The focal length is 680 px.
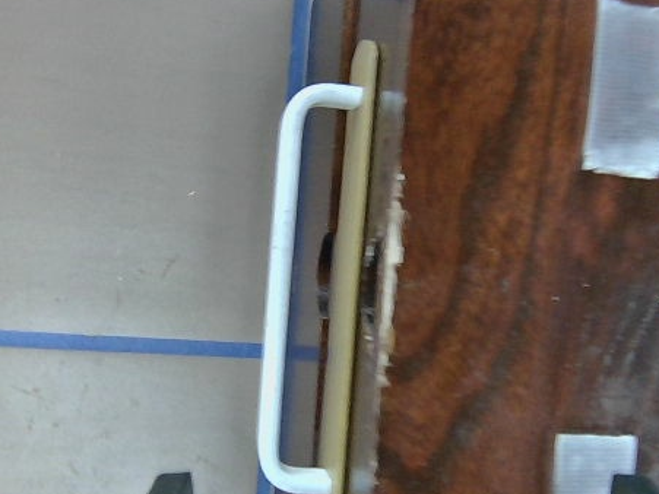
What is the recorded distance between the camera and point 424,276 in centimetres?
23.0

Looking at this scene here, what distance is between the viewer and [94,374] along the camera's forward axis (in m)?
0.398

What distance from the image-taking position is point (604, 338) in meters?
0.244

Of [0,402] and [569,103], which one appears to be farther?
[0,402]

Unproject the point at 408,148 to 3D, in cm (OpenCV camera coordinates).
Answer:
(2.6, -3.3, 22.8)

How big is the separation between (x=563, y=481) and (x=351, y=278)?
0.346 ft

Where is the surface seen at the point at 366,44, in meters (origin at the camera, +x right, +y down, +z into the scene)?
(0.014, -0.079, 0.269)

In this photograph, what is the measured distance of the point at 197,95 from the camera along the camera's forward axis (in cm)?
40.8

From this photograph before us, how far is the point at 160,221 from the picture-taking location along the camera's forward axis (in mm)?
404

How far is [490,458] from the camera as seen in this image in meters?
0.235

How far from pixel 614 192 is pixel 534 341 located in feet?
0.202

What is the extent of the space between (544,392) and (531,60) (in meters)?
0.116

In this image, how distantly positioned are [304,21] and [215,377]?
22.5 cm

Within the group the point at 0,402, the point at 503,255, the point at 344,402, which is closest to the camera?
the point at 503,255

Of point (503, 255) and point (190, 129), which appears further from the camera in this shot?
point (190, 129)

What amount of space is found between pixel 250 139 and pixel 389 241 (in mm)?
210

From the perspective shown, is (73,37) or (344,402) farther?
(73,37)

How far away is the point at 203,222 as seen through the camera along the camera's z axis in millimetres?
410

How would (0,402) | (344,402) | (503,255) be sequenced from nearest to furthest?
(503,255), (344,402), (0,402)

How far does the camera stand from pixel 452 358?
0.232 meters

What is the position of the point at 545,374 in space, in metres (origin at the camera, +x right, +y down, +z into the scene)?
(0.077, 0.045, 0.239)

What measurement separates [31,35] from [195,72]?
0.092 metres

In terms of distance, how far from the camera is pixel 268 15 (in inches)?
16.37
